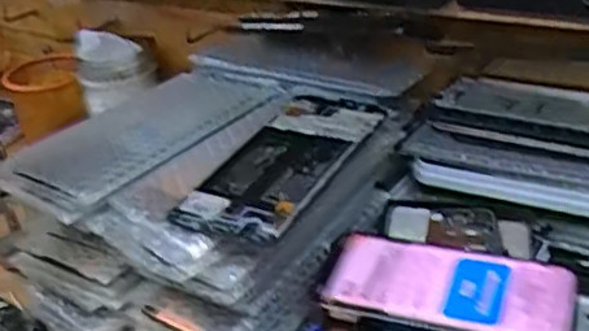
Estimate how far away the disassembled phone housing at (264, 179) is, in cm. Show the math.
Opposite edges: (170, 218), (383, 115)
True size: about 14.5 cm
Size in pixels = sqrt((383 - 170)^2 + (218 - 115)^2) = 237 px
Focal length: about 750 px
Depth = focal length * true size / size in pixels = 750 * 14.5 / 237 = 45.9 cm
